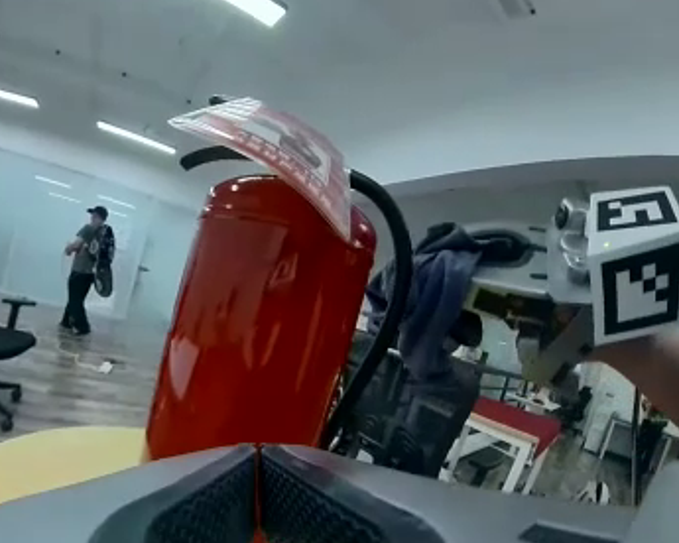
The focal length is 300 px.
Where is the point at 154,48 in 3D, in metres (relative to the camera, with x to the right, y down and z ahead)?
(-2.119, -2.952, 2.839)

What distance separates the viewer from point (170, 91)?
3.746 meters

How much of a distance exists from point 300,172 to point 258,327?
0.086 m

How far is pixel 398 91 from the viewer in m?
2.607

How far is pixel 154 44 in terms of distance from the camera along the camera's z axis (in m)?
2.768

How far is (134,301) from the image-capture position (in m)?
4.223

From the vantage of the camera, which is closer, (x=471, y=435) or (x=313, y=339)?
(x=313, y=339)

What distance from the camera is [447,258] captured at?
0.228 meters

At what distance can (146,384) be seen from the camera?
2183 mm

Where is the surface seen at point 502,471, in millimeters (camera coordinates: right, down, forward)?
(1691, 1844, 2497)

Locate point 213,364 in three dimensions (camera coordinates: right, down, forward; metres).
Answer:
(-0.071, 0.054, 0.155)

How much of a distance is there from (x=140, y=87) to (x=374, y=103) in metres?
3.559

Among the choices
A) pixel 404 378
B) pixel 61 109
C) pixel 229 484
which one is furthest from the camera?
pixel 61 109

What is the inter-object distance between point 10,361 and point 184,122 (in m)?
2.894

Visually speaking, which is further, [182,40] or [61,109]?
[61,109]

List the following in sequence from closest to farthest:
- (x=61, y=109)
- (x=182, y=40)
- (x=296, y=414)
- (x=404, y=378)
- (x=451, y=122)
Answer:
(x=296, y=414) → (x=404, y=378) → (x=451, y=122) → (x=182, y=40) → (x=61, y=109)

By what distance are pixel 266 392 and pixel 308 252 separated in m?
0.085

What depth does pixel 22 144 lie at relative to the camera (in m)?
2.928

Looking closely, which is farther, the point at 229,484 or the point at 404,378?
the point at 404,378

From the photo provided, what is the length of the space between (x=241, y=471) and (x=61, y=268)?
5.476 m

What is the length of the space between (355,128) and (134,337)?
387.1 cm

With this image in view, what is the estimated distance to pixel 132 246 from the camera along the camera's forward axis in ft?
13.943

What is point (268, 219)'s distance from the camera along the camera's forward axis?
0.165 meters
